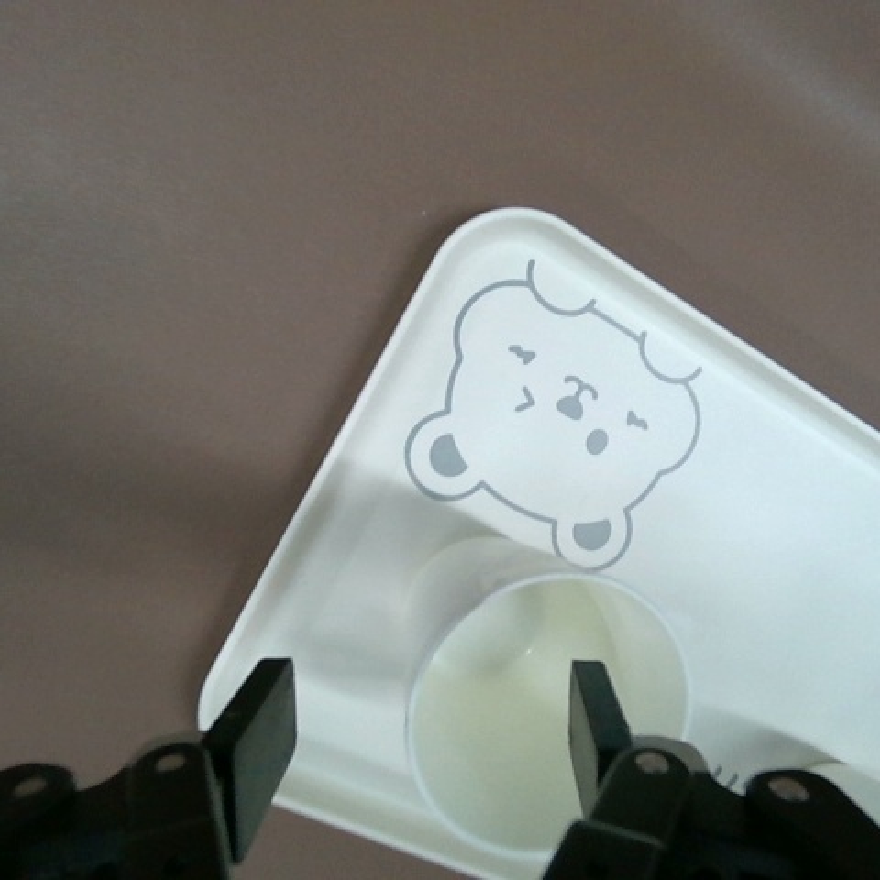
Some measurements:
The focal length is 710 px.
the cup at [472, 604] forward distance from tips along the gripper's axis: 20 millimeters
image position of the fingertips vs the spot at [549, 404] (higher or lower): lower
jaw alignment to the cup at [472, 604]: right by 10 millimeters / up by 20 millimeters
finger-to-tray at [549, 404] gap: 124 millimeters
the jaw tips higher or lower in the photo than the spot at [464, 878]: higher
